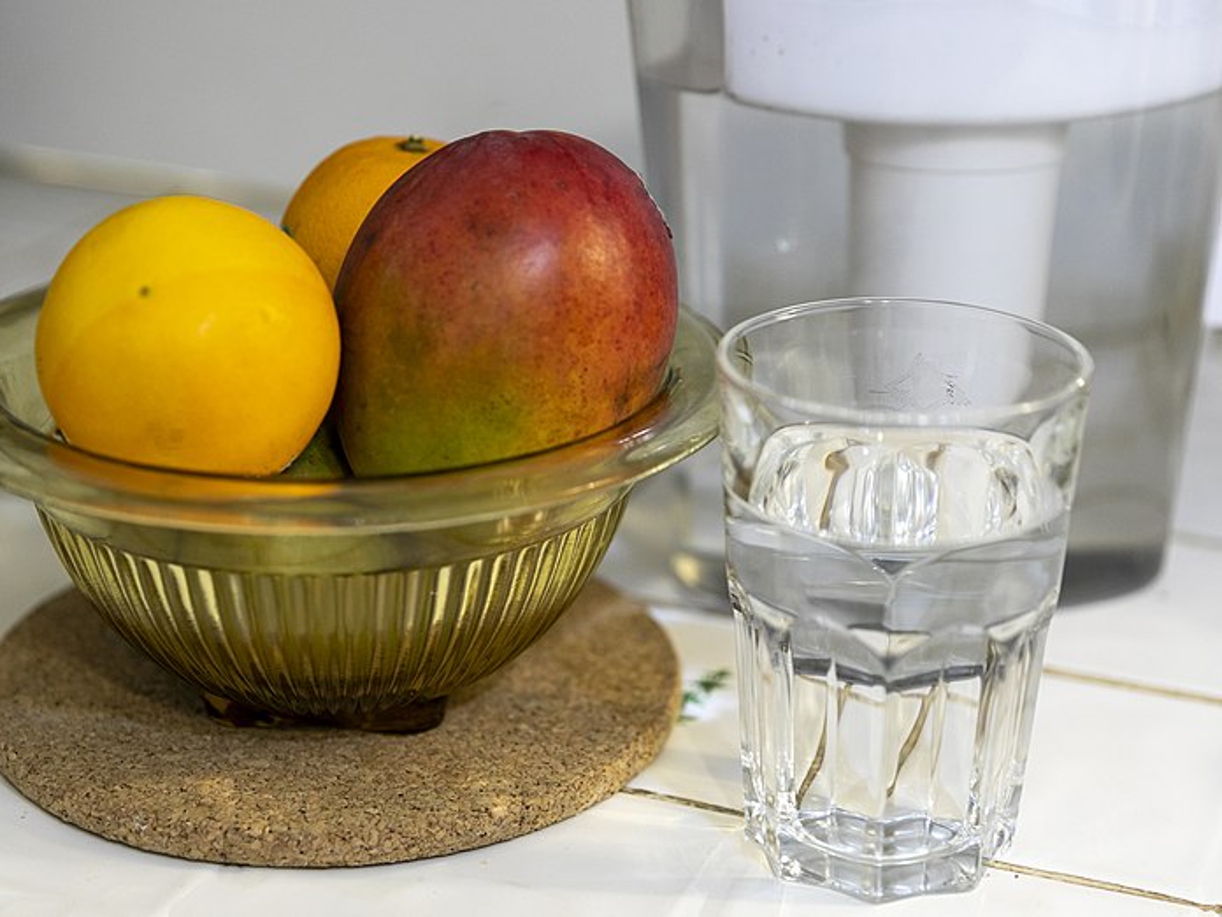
How much does the clear glass tumbler measure along its longest side? 15.0 cm
Not the length, the width: how wide is the mango? 8.0 cm
Across, is the orange fruit at (190, 339) bigger than 10 cm? Write 1 for yes and 0 for no. 0
I need the width of the clear glass tumbler. 8.2 cm
From this vantage point, how far off is the clear glass tumbler? 65.1 cm
